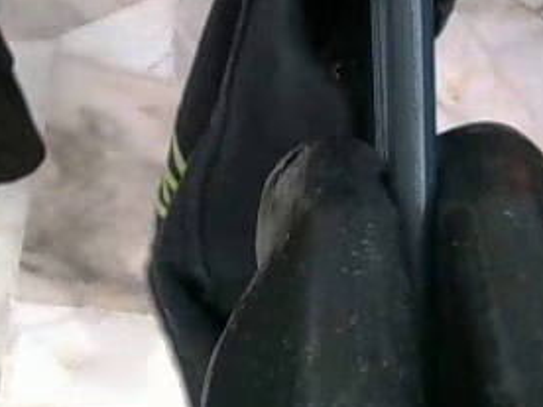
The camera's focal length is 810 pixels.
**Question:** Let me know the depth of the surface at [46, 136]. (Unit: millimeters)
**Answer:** About 1046 mm from the camera.

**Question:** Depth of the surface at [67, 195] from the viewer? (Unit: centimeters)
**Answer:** 100.4 cm or so.

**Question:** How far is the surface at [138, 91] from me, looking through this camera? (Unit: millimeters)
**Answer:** About 1078 mm from the camera.

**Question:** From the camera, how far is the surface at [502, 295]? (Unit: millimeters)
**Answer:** 63 mm from the camera.

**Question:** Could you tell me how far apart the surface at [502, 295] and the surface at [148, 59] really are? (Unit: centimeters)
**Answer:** I'd say 107.7 cm.

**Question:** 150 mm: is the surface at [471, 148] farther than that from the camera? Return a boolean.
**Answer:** false

